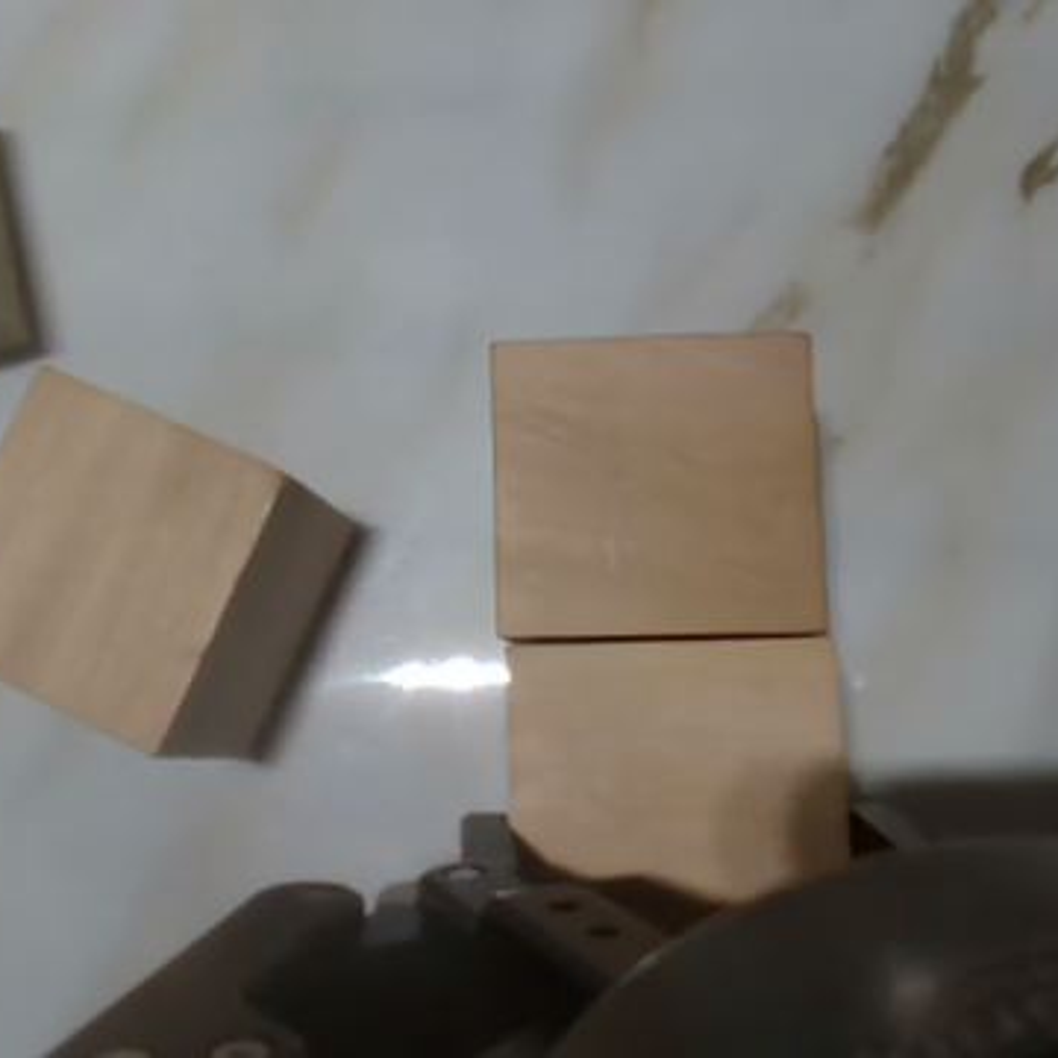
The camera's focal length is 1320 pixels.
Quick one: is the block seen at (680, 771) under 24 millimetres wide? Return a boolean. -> false
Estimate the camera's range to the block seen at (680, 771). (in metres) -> ~0.198 metres
